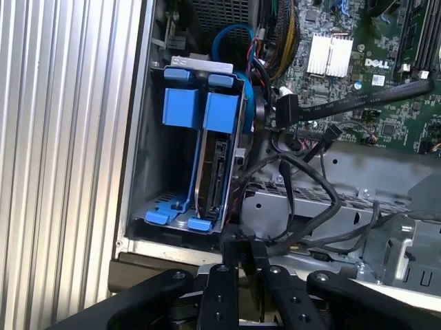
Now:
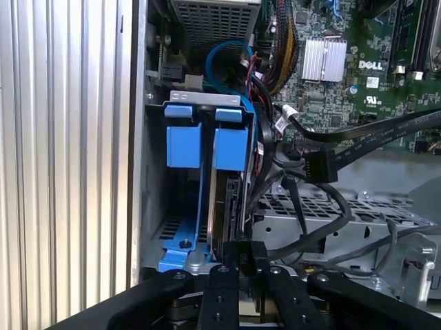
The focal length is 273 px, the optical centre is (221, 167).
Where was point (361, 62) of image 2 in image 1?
[367, 60]
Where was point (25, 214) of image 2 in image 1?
[44, 181]
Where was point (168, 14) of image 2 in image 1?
out of view
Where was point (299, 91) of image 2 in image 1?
[304, 84]
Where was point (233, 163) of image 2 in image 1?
[222, 125]
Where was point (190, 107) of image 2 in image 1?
[188, 72]
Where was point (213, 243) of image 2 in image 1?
[199, 201]
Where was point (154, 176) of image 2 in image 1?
[154, 139]
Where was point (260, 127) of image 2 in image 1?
[254, 102]
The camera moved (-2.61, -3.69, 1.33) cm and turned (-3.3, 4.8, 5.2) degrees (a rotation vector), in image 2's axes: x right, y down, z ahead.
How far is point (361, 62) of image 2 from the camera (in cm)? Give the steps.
Same point in image 1: (367, 60)
Lens distortion: small
Without the rotation = (367, 60) rotated by (3.3, -4.8, -5.2) degrees = (331, 34)
Disparity in x = 331 - 361 = -30 px
Pixels from centre = 331 - 221 = 110 px
Depth = (focal length · move right - pixels from centre · move ahead) / disparity = (273 · (-2.61) - 110 · 1.33) / (-30) = (-712.53 - 146.3) / (-30) = -858.83 / (-30) = 28.6 cm
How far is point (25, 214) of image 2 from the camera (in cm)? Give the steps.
Same point in image 1: (44, 181)
Lens distortion: small
Without the rotation = (44, 181) rotated by (3.3, -4.8, -5.2) degrees = (12, 184)
Disparity in y = 184 - 214 = -30 px
Pixels from centre = 184 - 167 = 17 px
Depth = (focal length · move down - pixels from centre · move ahead) / disparity = (273 · (-3.69) - 17 · 1.33) / (-30) = (-1007.37 - 22.61) / (-30) = -1029.98 / (-30) = 34.3 cm
